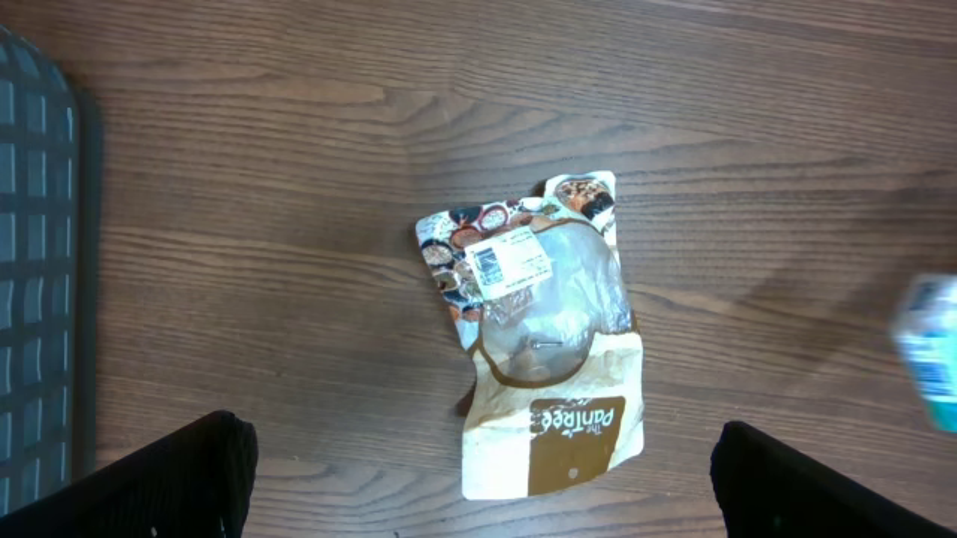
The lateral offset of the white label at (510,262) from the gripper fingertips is 1.9 cm right.
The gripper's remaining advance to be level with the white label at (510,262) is 21.6 cm.
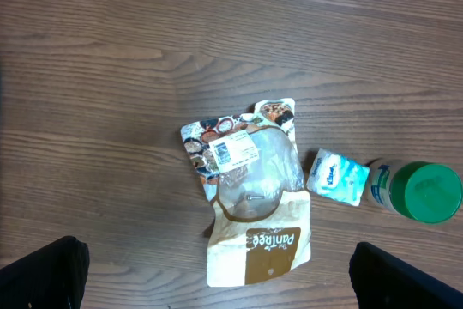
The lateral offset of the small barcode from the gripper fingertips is 0.9 cm right.
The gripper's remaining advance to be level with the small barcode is 21.0 cm.
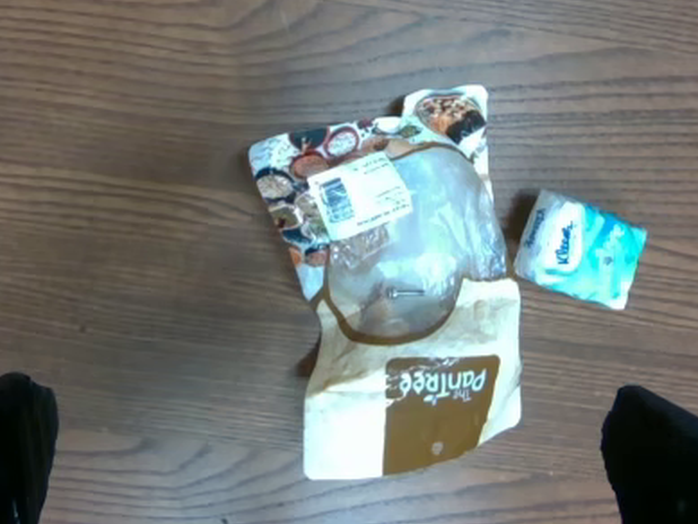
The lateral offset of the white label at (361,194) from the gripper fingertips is 1.9 cm right.
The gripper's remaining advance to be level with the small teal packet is 21.8 cm.
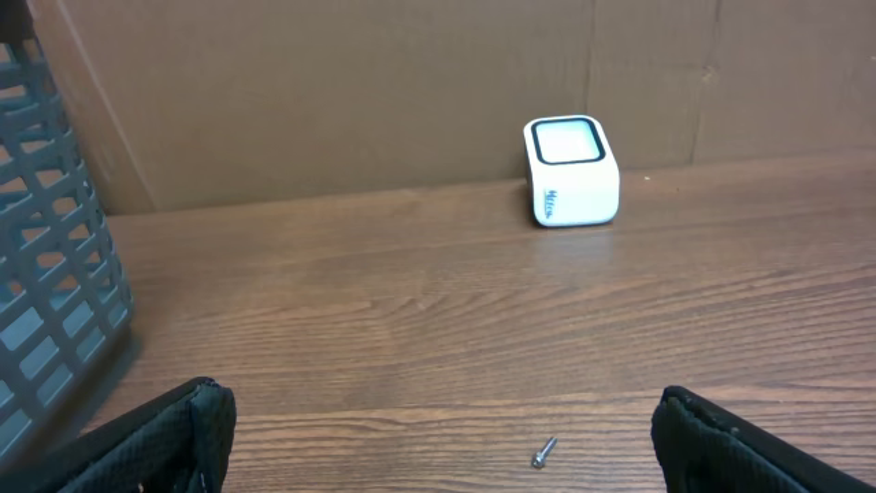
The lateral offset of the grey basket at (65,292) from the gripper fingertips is 25.1 cm left.
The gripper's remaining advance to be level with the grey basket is 18.0 cm.
